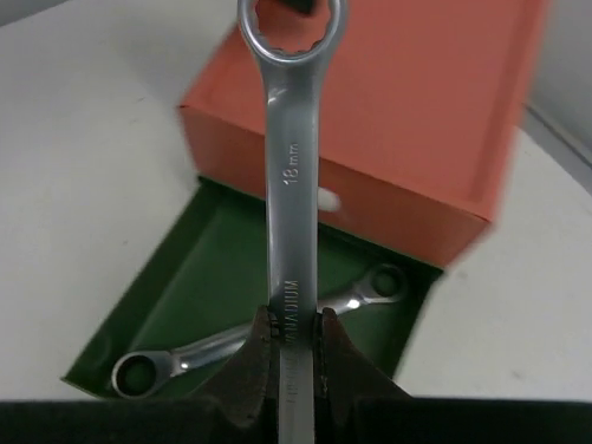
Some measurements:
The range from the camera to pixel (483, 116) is 272 millimeters.
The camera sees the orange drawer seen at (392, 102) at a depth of 275 millimeters.
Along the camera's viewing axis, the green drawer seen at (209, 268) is 372 millimeters out.
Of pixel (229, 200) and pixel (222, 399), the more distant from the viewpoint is pixel (229, 200).
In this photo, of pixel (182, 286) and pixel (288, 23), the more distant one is pixel (182, 286).
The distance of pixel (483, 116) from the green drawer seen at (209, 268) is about 228 millimeters.
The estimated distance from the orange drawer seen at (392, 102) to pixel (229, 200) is 172 millimeters.
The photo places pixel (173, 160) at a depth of 422 millimeters.
